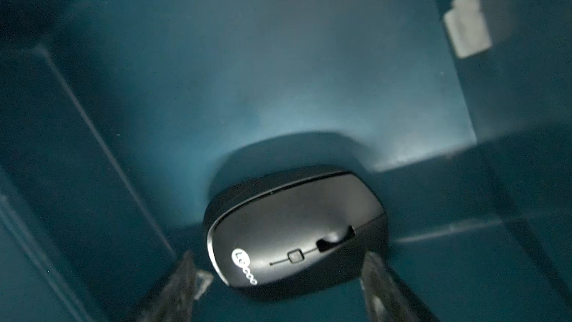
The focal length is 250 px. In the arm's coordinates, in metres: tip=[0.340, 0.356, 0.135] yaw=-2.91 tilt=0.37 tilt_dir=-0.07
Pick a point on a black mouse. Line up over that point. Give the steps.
Black mouse: pixel (295, 231)
Where the gripper would land: (307, 220)
Error right in the picture ≈ -0.005 m
Error up in the picture ≈ -0.005 m
Picture right, in the arm's axes = (cos(yaw), sin(yaw)) = (cos(-2.91), sin(-2.91)) = (-0.973, -0.230)
Picture up, in the arm's axes = (-sin(yaw), cos(yaw)) = (0.230, -0.973)
Move = error right × picture right + error up × picture up = -0.005 × (-0.973, -0.230) + (-0.005) × (0.230, -0.973) = (0.004, 0.006) m
Target = tip + move = (0.340, 0.356) + (0.004, 0.006) = (0.344, 0.362) m
Distance to move = √(0.004² + 0.006²) = 0.007 m
Lined up before the move (within 0.02 m)? 0.007 < 0.02, so yes
